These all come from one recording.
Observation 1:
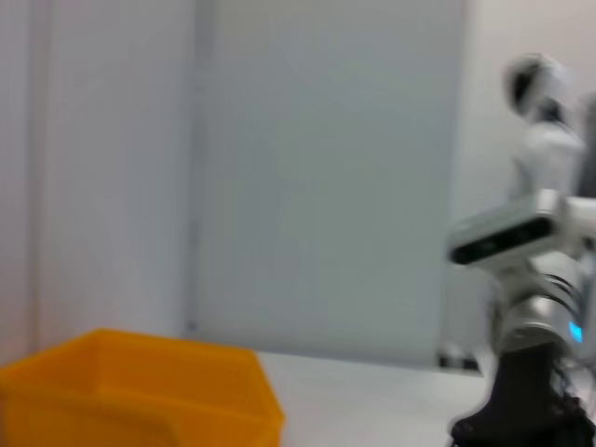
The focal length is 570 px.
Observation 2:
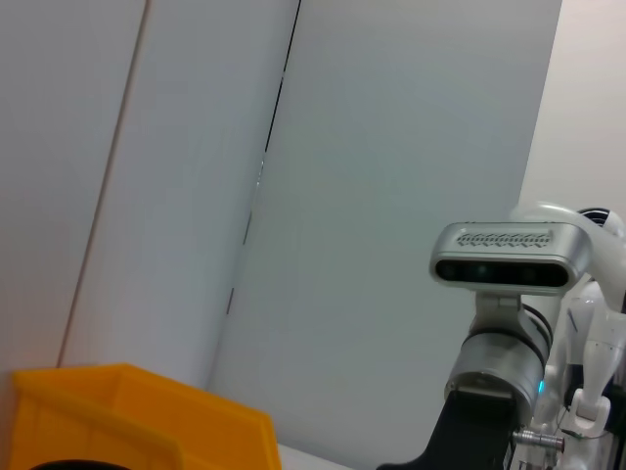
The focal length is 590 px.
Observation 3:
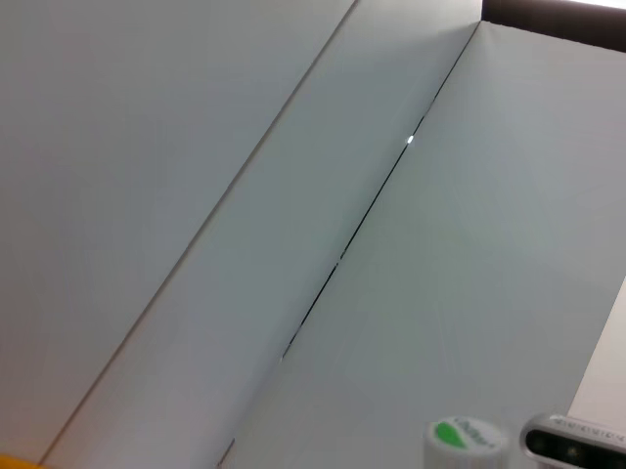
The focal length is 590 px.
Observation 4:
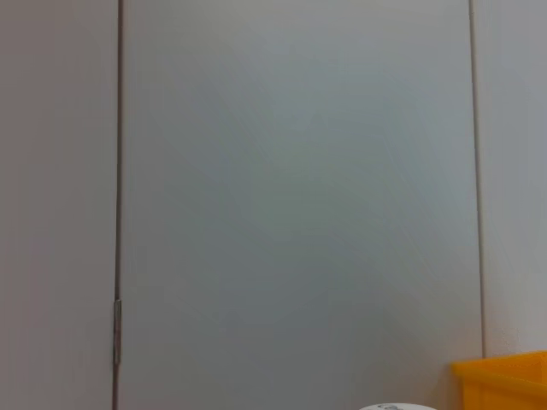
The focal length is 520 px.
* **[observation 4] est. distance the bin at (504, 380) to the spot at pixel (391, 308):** 4.6 in
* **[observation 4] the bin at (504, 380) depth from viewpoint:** 18.9 in
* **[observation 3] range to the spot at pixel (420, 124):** 42.1 in
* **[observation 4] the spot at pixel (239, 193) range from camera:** 17.2 in
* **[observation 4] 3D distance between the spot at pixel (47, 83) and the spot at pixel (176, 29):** 4.3 in
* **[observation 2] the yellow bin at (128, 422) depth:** 18.0 in
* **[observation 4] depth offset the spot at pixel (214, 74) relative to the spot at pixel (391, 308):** -2.9 in
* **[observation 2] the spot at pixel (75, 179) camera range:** 21.1 in
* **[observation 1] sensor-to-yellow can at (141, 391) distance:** 22.6 in
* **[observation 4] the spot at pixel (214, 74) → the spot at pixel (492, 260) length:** 15.0 in
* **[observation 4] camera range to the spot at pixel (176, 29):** 16.6 in
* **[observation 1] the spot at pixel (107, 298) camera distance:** 27.4 in
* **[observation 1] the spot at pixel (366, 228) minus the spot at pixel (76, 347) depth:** 10.6 in
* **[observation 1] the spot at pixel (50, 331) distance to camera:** 22.8 in
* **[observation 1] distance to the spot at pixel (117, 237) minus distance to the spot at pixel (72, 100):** 4.7 in
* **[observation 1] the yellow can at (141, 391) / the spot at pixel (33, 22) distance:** 14.4 in
